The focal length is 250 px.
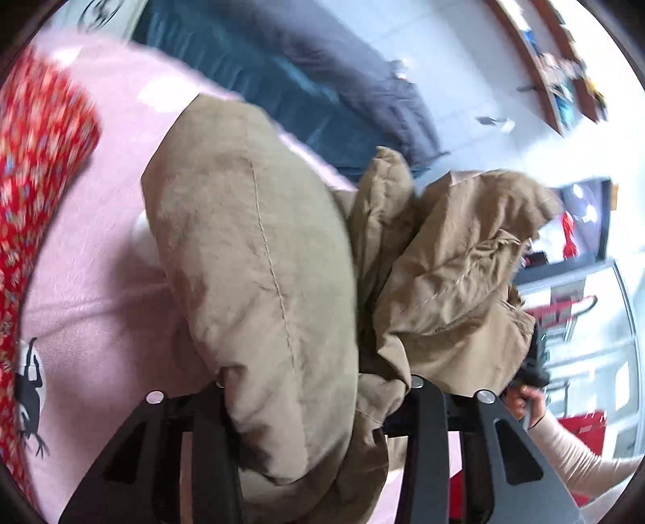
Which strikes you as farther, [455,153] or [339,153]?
[455,153]

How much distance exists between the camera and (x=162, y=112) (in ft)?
0.618

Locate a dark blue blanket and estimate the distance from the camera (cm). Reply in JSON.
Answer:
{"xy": [306, 93], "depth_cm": 63.8}

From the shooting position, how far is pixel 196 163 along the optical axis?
0.069 m

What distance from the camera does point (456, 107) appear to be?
1.016 m

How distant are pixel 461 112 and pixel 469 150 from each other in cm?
25.0

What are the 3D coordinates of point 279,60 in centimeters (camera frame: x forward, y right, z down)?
(55.4, -12.6, -64.9)

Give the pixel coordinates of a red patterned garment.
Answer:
[36,169]

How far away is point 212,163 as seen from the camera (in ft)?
0.228

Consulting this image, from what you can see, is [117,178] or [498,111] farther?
[498,111]

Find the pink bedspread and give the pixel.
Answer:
(92, 282)

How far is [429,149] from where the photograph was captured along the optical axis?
28.76 inches

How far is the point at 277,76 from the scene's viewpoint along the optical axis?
23.88 inches

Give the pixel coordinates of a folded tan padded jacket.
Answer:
[257,282]

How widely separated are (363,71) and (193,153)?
2.571 feet

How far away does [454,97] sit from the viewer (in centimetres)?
97.0

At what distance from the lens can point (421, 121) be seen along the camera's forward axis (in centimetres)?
72.0

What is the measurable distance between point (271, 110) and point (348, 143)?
29.8 cm

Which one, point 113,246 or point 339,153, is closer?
point 113,246

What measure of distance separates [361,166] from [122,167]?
802mm

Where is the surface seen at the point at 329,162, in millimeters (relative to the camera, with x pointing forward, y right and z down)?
(861, 31, -399)
